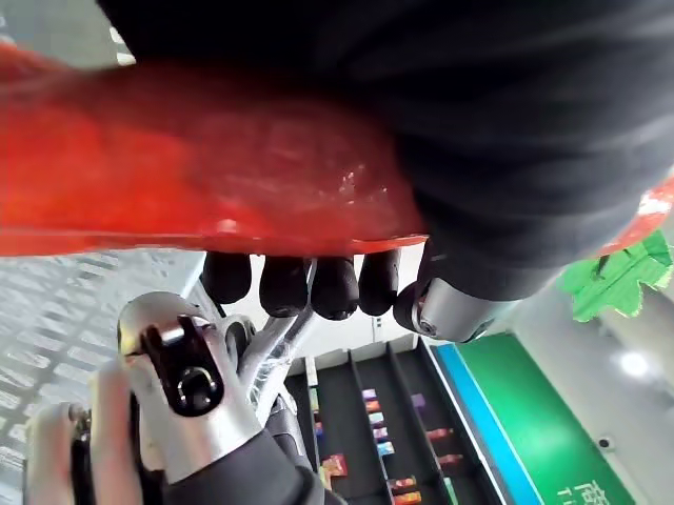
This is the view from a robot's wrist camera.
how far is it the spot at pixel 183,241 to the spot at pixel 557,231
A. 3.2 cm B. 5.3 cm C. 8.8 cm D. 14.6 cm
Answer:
C.
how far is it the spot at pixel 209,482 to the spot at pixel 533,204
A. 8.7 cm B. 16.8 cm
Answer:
A.
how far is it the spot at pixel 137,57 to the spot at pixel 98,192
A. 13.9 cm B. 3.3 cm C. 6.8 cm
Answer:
B.
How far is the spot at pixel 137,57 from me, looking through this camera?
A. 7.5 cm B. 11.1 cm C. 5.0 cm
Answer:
A.
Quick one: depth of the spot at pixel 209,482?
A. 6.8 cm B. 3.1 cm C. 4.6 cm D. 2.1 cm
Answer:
A.
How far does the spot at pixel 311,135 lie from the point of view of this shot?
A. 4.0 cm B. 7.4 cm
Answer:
B.
